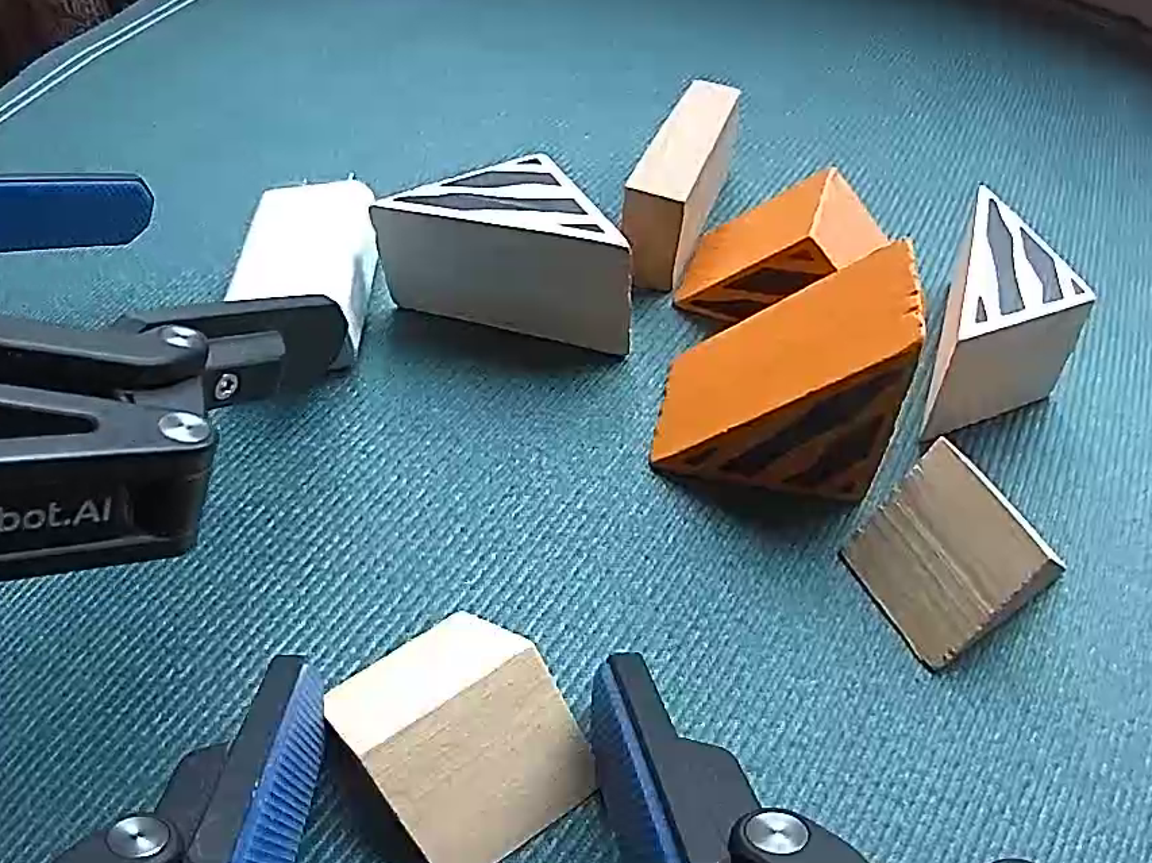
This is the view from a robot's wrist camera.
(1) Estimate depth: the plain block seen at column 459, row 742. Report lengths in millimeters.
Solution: Approximately 111 mm
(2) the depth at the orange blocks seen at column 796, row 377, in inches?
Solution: Approximately 5.3 in
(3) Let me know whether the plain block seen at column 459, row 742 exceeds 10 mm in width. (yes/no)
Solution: Yes
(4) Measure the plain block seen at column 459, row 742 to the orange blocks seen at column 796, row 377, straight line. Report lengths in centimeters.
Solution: Approximately 8.1 cm
